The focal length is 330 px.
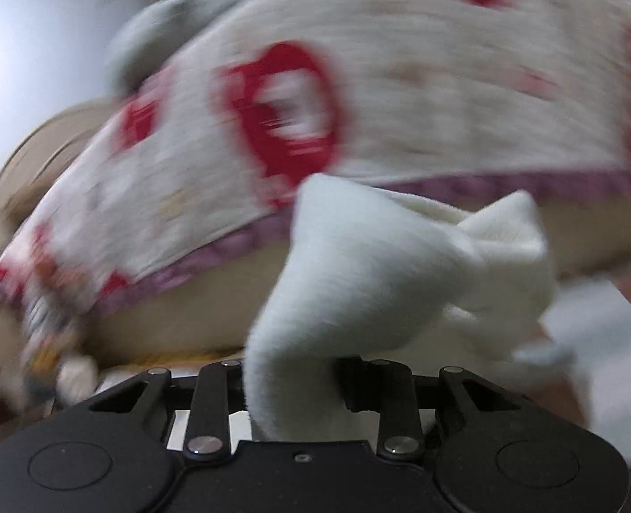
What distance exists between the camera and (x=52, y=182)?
88.9 cm

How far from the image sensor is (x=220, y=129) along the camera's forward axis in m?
0.482

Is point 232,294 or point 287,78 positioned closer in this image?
point 287,78

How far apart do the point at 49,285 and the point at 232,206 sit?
628mm

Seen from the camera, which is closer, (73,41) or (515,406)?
(515,406)

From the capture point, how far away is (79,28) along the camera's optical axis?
54.47 inches

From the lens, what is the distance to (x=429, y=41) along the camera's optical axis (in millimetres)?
350

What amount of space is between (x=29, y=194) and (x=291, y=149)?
1059mm

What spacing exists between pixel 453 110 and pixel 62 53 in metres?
2.228

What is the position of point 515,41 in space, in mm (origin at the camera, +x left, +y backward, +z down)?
(-265, -306, -285)

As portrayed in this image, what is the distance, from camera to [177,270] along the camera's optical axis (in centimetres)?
58.3

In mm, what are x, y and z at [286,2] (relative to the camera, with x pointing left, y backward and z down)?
(40, -394, -392)

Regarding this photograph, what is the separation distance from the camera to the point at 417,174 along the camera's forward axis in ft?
1.398

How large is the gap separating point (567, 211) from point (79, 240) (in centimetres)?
99.4

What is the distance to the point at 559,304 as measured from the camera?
39.6cm

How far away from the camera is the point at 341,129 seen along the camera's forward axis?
427 mm

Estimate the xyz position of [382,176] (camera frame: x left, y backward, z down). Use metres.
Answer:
(-0.092, -0.437, -0.110)

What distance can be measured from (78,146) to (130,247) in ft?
3.752

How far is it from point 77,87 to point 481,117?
204.0 cm

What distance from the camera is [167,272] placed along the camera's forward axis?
1.947 feet

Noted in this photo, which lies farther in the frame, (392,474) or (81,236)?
(81,236)

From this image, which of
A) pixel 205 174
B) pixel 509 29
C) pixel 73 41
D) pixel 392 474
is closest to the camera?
pixel 392 474

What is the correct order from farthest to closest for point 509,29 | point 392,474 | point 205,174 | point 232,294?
point 232,294 → point 205,174 → point 509,29 → point 392,474
